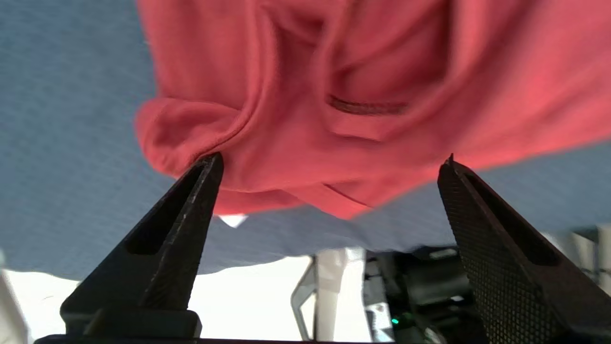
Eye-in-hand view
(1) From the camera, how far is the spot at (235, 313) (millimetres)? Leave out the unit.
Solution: 627
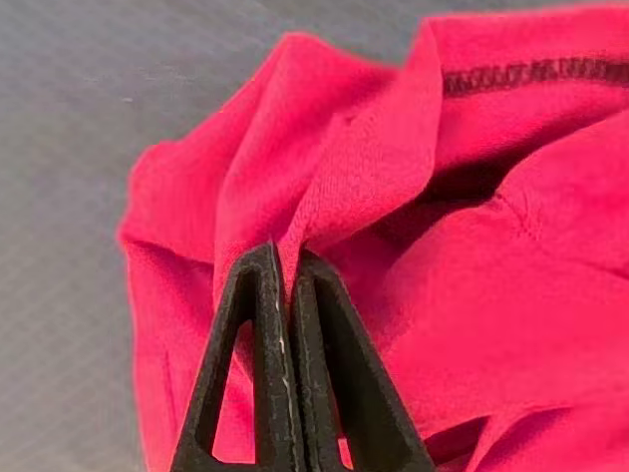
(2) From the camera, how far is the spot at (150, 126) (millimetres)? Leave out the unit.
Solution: 242
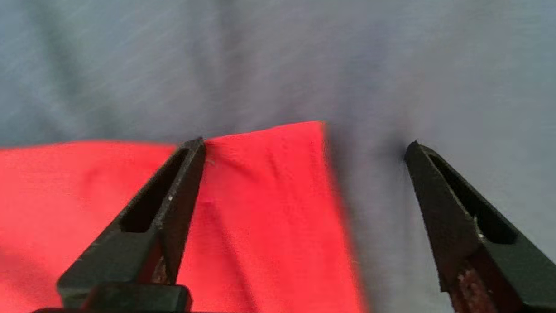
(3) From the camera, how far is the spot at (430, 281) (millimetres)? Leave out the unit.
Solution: 129
